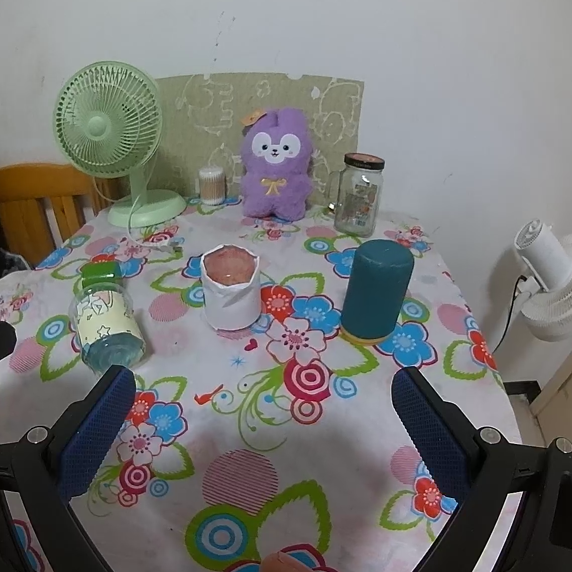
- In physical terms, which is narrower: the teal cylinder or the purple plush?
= teal cylinder
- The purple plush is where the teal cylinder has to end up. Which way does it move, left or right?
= left
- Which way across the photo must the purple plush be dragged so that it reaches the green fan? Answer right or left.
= left
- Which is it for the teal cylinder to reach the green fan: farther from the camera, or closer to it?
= farther
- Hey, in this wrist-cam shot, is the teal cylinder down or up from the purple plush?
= down
